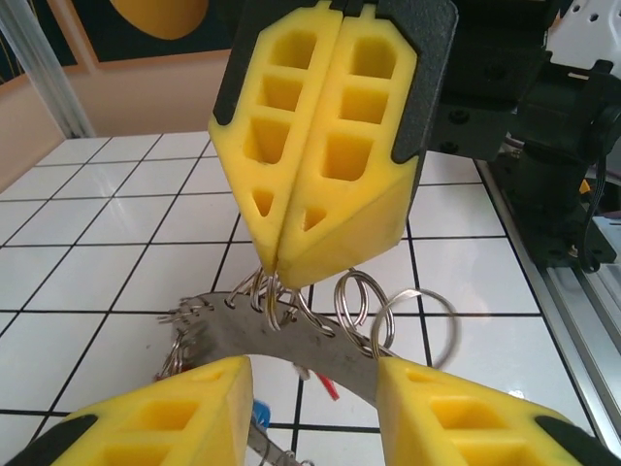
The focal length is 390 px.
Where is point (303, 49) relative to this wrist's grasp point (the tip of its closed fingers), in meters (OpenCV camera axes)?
(-0.003, -0.080, 0.001)

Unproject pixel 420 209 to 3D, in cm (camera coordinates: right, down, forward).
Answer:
(13.0, -3.0, 44.5)

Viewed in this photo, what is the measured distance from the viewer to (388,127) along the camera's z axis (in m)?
0.083

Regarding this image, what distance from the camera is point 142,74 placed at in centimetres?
70.1

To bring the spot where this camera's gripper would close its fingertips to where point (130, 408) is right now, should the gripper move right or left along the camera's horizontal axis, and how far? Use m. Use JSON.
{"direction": "left", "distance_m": 0.033}

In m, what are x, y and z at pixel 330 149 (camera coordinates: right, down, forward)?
(0.005, -0.020, 0.089)

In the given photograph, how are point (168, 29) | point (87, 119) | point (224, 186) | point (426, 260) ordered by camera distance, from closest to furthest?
point (426, 260)
point (224, 186)
point (168, 29)
point (87, 119)

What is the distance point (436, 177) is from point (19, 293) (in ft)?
1.642

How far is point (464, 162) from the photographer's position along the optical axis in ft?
1.667

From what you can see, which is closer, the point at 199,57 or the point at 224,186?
the point at 224,186

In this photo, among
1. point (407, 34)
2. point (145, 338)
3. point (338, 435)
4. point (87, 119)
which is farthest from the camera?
point (87, 119)

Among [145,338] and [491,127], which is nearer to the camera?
[491,127]

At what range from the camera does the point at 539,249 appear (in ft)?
1.202

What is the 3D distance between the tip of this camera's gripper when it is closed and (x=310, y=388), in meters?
0.218

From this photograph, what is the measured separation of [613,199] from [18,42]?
913 mm

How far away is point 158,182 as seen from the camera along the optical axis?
55.7 cm

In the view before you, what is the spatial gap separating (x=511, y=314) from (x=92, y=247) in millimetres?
456

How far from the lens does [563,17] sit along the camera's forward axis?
322 millimetres

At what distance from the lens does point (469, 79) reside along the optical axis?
0.395ft

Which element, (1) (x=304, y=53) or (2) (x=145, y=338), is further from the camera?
(2) (x=145, y=338)

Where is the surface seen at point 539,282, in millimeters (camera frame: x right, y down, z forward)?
(210, 44, 347)

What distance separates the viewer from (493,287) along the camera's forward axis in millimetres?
348

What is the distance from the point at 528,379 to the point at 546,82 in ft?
0.822

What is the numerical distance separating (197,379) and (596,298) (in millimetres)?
370

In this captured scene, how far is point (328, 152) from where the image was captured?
3.48 inches

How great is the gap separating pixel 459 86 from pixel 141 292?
1.192 feet

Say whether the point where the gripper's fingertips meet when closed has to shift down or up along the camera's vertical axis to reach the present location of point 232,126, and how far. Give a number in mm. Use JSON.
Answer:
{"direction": "up", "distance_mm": 60}
